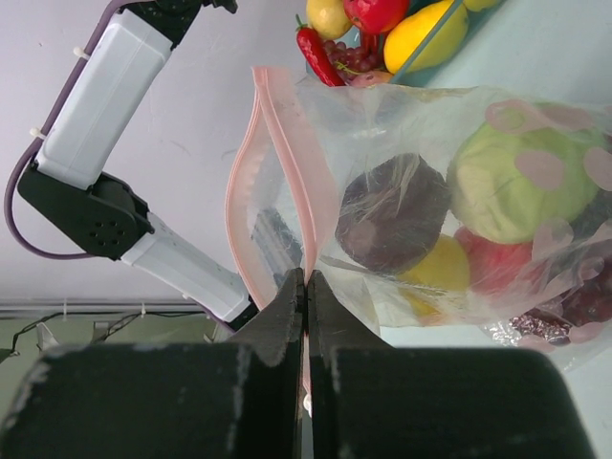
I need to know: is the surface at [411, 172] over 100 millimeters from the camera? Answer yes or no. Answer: Yes
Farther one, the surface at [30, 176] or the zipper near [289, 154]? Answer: The surface at [30, 176]
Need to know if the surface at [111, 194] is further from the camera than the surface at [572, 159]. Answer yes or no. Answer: Yes
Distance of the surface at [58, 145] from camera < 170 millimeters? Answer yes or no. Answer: No
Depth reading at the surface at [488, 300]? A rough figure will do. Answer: 234 millimeters
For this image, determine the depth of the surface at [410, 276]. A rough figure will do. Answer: 230 millimeters
